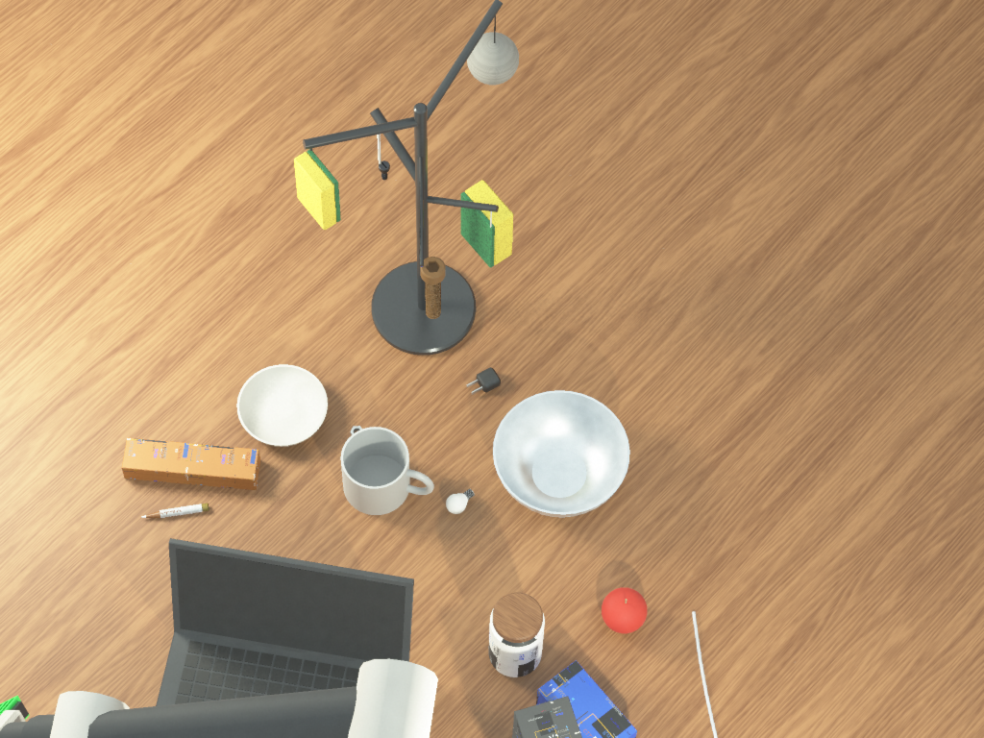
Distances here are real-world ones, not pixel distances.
What's the as-the-crow-flies distance from pixel <133, 399> to pixel <191, 472>? 16 centimetres
The bolt at <432, 284> from the sponge at <317, 189>, distance? 19 centimetres
For the log: distance between the jar at <516, 634> and pixel <248, 665>? 37 centimetres
If I'm looking through this camera, how far away is the sponge at <317, 189>? 302 centimetres
Depth estimate for the bolt at <432, 284>, please. 309 centimetres
